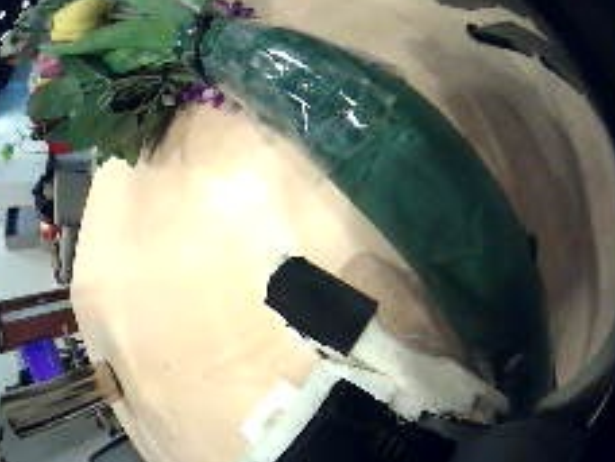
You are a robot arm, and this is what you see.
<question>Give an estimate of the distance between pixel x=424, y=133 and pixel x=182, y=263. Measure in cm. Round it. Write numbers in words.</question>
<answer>sixteen centimetres</answer>
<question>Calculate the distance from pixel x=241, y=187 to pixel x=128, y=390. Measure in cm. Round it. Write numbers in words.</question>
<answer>forty-four centimetres</answer>
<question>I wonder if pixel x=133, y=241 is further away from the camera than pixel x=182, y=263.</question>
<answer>yes</answer>
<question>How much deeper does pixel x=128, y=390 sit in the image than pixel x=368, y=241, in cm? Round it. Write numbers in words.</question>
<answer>twelve centimetres</answer>
